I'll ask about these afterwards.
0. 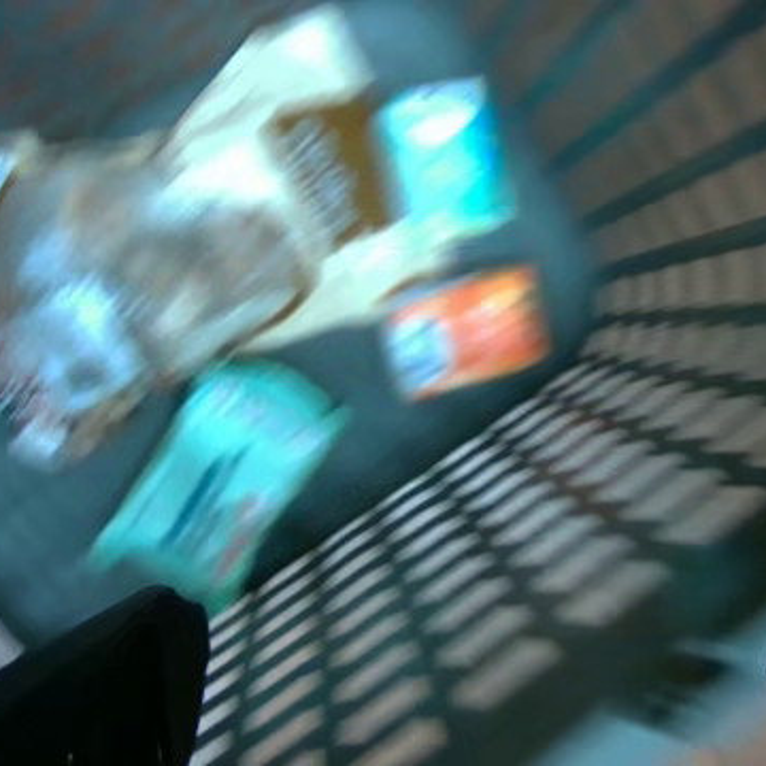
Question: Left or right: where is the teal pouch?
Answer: Left

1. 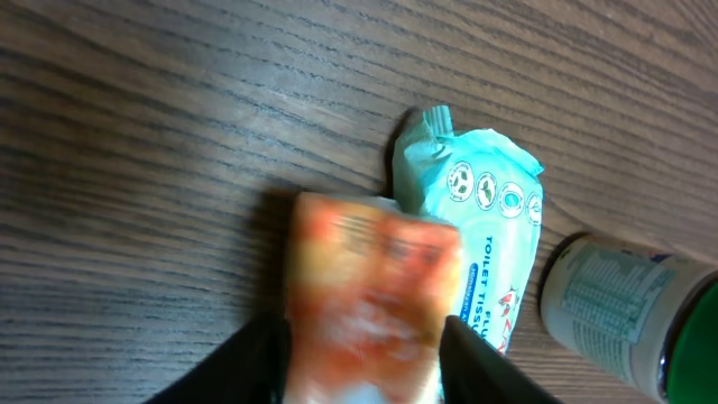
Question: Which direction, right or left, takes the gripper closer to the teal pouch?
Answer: Right

